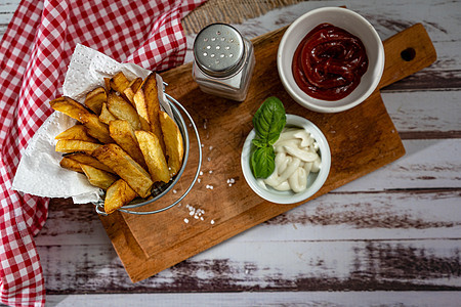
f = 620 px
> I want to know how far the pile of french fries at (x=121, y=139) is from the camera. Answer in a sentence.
The depth is 0.492 m.
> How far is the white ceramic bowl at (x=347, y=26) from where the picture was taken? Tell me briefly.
0.554 m or so.
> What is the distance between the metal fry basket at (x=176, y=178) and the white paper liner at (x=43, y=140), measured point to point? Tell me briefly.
About 0.114 m apart.
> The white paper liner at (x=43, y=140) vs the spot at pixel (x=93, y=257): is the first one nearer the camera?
yes
